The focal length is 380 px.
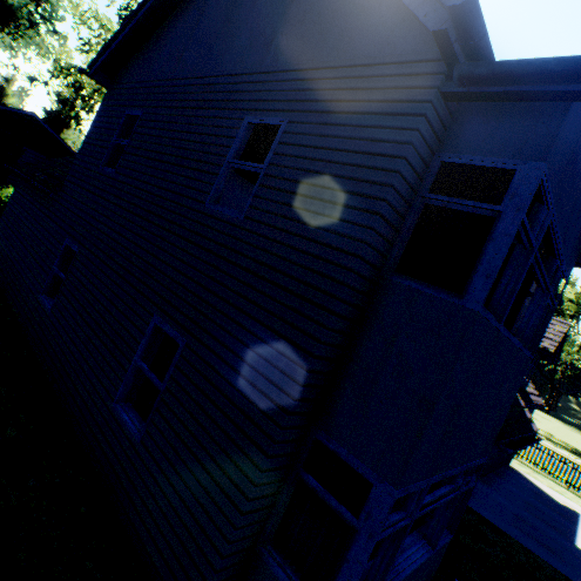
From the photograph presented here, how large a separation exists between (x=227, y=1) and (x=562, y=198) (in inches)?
288

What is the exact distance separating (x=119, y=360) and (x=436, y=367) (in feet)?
16.7

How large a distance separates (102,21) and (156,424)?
111 feet

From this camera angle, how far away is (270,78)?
5845 millimetres

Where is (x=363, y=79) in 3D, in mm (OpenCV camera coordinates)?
(918, -2666, 4605)

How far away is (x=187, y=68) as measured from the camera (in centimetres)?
780

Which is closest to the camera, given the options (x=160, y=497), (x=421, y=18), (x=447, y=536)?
(x=421, y=18)

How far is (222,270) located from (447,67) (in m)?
3.67

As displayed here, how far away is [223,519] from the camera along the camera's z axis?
4.23 m

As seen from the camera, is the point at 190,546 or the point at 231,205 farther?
the point at 231,205

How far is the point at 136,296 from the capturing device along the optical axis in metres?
6.60

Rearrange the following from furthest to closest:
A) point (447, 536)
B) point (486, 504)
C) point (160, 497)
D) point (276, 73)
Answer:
point (486, 504), point (447, 536), point (276, 73), point (160, 497)

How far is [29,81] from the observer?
165 feet

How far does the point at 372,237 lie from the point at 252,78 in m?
3.97

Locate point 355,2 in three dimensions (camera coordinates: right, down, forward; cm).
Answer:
(90, -402, 507)

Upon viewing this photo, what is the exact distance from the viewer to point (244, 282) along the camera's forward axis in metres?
4.99

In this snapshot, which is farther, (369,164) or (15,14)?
(15,14)

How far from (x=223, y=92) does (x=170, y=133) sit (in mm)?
1520

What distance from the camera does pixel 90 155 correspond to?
393 inches

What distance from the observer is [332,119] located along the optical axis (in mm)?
4757

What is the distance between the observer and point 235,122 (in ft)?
20.1

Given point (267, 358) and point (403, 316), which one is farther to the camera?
point (267, 358)

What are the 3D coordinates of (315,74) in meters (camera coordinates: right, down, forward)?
(0.35, -3.07, 5.20)
